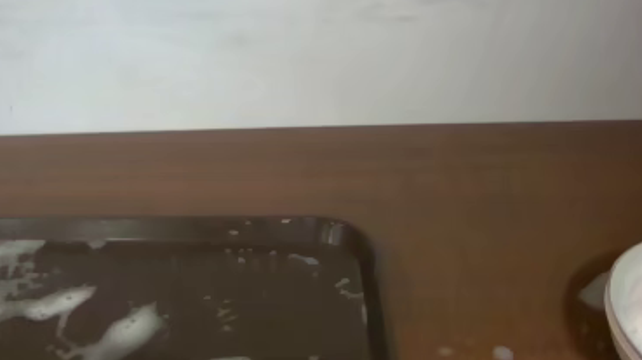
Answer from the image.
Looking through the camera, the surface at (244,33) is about 58.0 cm away.
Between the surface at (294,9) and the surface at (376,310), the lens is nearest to the surface at (376,310).
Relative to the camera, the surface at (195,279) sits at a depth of 38.6 cm.
